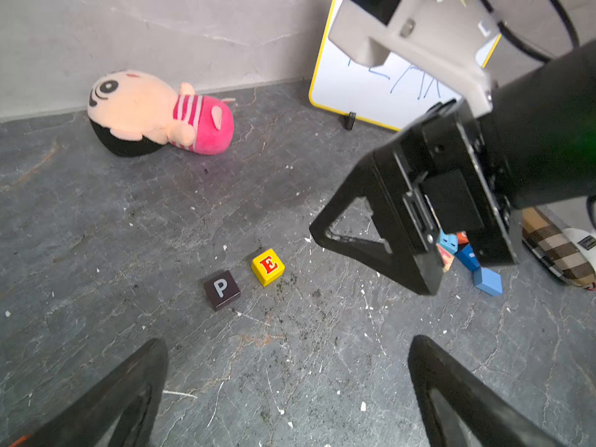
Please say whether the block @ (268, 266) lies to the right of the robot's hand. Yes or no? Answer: no
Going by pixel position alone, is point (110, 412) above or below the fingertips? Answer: Point (110, 412) appears below the fingertips in the frame.
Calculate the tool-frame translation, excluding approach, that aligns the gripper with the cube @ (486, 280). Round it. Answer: It's 28 cm right and 15 cm down.
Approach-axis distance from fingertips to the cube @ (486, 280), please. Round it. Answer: Roughly 22 cm ahead of the tips.
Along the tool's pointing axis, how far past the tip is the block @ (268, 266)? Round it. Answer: Looks like 17 cm.
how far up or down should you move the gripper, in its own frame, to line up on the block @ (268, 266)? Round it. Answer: The gripper should go 9 cm down.
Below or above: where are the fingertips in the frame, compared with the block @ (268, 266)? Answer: The fingertips appear below the block @ (268, 266) in the frame.
